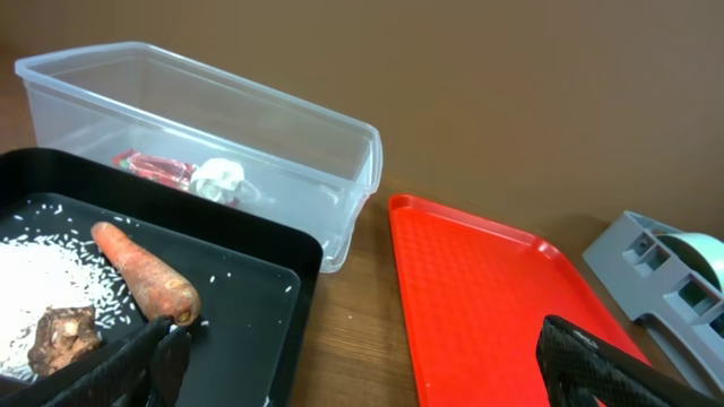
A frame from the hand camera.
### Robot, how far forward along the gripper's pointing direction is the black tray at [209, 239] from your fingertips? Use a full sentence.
In the pointing direction, the distance still to close between the jaws and the black tray at [209, 239] is 22.3 cm.

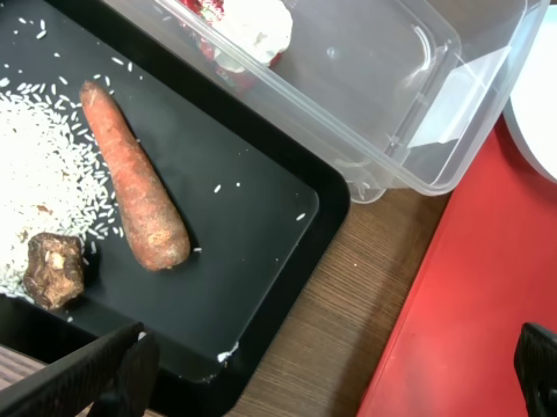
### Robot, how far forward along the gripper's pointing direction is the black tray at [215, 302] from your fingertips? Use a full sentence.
In the pointing direction, the distance still to close between the jaws and the black tray at [215, 302] is 14.3 cm.

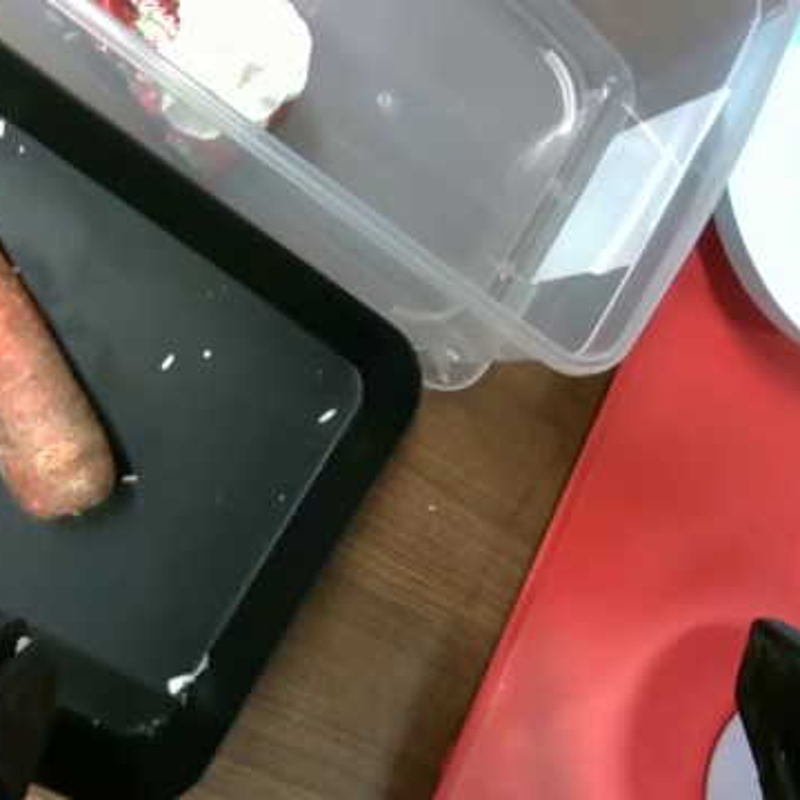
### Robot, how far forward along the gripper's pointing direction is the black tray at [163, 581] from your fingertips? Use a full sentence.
In the pointing direction, the distance still to close between the jaws and the black tray at [163, 581] is 14.3 cm.

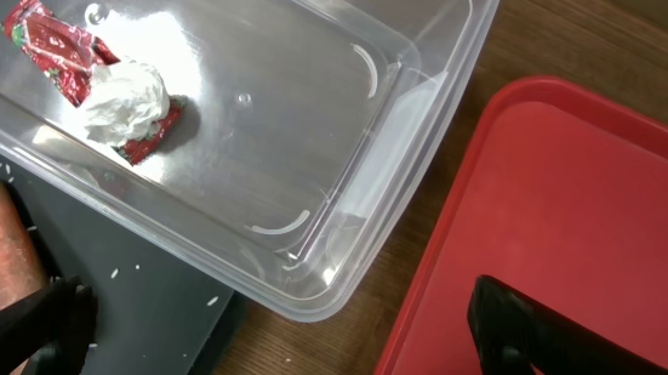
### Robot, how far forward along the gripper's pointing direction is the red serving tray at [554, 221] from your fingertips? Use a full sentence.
In the pointing direction, the distance still to close between the jaws and the red serving tray at [554, 221] is 15.2 cm.

